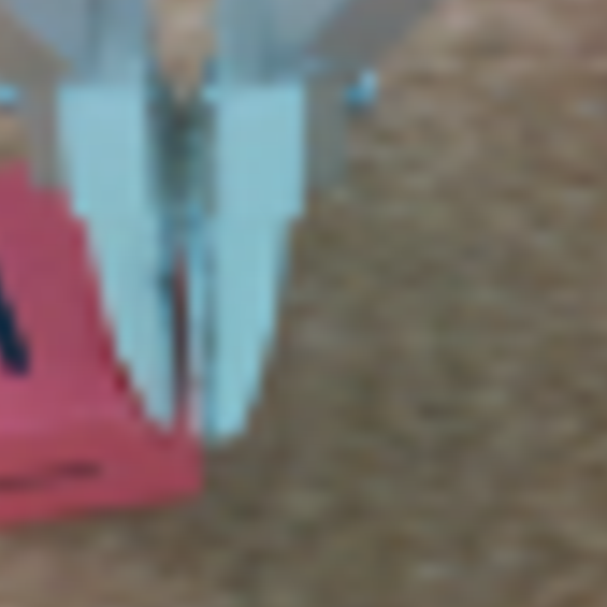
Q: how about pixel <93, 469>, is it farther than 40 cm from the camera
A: No
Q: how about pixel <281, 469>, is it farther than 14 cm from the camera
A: Yes
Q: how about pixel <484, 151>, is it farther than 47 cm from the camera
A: No
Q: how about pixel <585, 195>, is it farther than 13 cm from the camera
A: Yes
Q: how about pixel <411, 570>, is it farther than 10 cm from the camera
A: Yes
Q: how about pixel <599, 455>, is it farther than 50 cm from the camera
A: No
